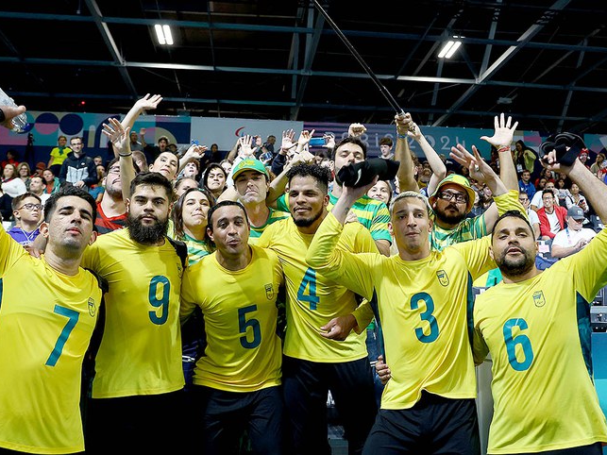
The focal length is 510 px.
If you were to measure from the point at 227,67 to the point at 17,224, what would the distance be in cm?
1086

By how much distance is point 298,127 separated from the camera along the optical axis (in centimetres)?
1428

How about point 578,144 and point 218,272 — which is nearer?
point 578,144

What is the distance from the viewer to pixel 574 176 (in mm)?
2992

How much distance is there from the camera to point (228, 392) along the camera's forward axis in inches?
133

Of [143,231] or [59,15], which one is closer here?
[143,231]

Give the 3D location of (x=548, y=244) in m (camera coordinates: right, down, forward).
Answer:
(4.26, 0.30, 8.83)

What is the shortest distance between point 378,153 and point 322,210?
10.8 m

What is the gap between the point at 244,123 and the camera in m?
14.2

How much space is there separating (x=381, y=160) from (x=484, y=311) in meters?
1.12

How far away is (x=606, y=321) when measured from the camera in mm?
6588

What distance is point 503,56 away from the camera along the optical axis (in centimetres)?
1499

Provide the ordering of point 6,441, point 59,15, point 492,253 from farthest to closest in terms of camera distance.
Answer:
point 59,15 → point 492,253 → point 6,441

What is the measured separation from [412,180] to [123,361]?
2842 millimetres

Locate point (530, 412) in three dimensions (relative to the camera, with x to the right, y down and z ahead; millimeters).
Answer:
(1244, 1019, 2797)

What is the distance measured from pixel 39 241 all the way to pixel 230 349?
1.52 metres

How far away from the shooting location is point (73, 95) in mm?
17577

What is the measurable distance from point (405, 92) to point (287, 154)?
566 inches

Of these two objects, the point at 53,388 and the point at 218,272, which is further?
the point at 218,272

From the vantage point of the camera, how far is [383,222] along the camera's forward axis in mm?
4321

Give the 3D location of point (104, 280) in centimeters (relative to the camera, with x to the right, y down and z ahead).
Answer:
(-128, 34, 333)

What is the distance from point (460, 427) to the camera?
2.81 m

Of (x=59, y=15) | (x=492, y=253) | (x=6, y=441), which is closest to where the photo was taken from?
(x=6, y=441)
